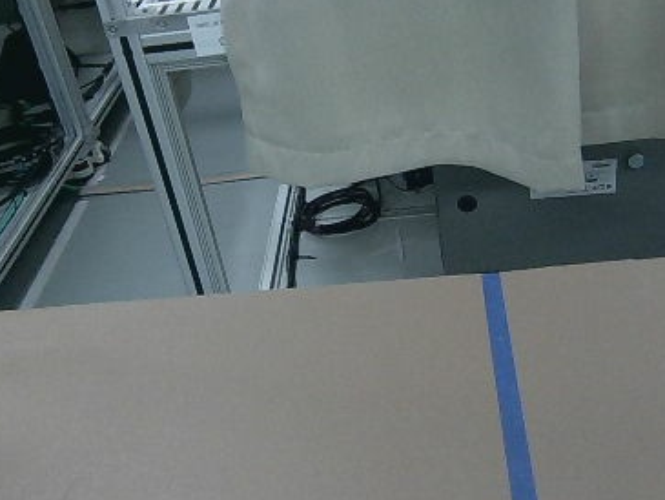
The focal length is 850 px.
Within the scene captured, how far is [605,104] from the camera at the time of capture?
3.410ft

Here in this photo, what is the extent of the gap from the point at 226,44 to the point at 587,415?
745 mm

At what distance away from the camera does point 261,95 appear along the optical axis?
1.023 meters

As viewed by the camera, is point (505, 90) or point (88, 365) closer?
point (88, 365)

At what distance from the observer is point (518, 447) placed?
36.1cm

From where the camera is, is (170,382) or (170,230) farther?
(170,230)

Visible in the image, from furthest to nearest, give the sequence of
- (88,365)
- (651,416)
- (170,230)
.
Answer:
(170,230)
(88,365)
(651,416)

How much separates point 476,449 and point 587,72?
29.41 inches

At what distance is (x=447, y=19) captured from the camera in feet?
3.177

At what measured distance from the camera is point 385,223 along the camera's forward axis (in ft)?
5.963

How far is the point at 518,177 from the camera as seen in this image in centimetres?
102.8

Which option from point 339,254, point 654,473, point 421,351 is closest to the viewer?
point 654,473

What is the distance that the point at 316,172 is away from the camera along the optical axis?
106.8 cm

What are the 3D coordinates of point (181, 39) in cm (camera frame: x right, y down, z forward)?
(-18.0, -25.2, 101.3)

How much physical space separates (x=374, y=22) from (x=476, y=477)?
723mm

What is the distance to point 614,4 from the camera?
949 mm

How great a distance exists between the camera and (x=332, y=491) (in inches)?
14.13

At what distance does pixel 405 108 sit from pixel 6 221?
1.335 metres

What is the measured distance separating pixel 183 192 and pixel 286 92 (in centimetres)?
22.5

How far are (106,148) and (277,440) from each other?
7.589 ft

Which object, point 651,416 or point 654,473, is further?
point 651,416

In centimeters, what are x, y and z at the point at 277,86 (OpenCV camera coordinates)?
(-6.5, -19.5, 101.0)

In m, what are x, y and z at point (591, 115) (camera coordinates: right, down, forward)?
(0.324, -0.168, 1.045)
